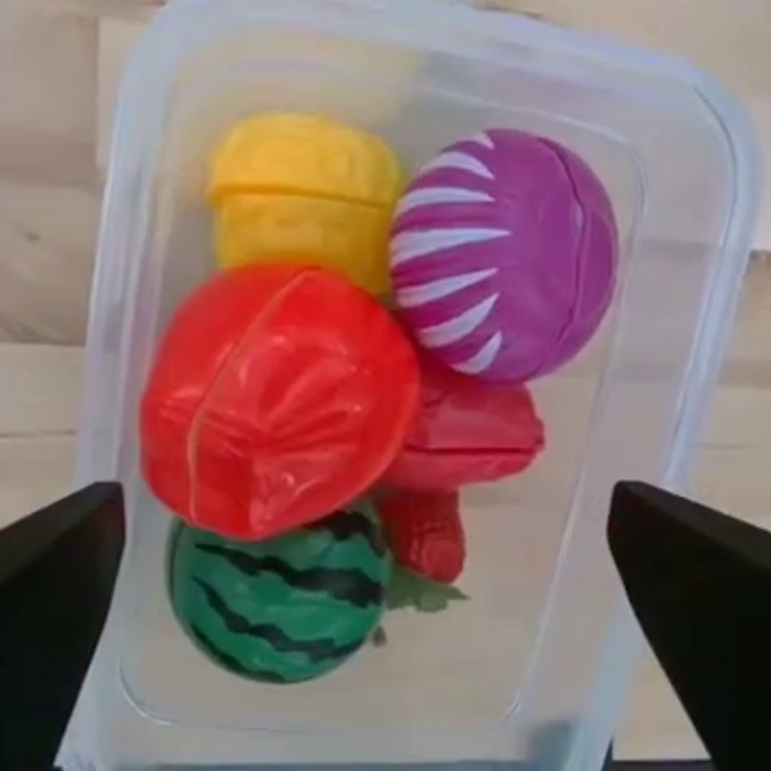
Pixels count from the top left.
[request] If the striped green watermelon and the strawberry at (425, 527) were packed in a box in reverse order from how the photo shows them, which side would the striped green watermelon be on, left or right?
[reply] right
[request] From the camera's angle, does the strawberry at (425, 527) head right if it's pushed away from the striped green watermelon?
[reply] yes
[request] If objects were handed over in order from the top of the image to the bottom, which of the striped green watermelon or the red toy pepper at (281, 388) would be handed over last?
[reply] the striped green watermelon
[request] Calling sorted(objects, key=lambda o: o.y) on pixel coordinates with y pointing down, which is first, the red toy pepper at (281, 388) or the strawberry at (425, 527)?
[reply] the red toy pepper
